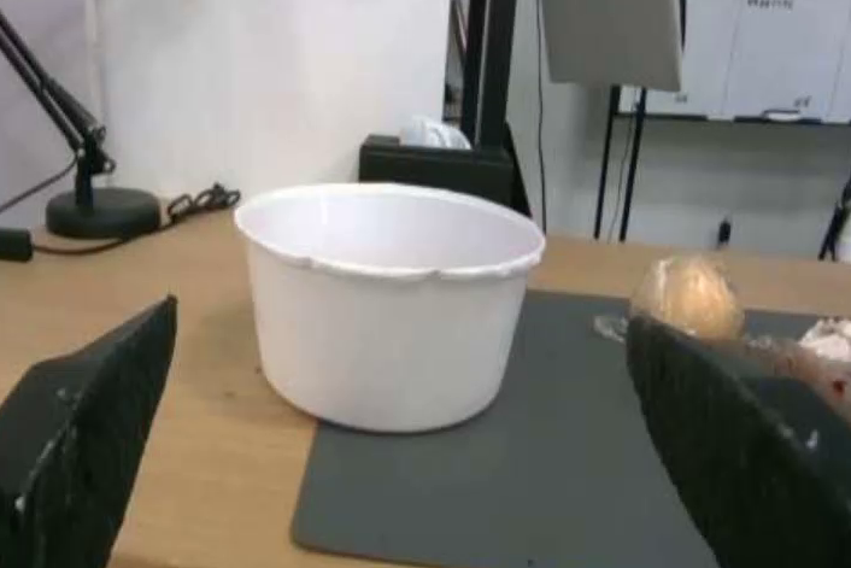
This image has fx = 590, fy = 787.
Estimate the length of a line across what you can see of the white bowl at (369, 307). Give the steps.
Actual span: about 18.4 cm
Opposite edges: (254, 307), (520, 307)
Apparent span = 520 - 254 = 266 px
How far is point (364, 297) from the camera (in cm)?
36.9
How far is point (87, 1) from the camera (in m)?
0.843
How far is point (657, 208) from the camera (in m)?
2.926
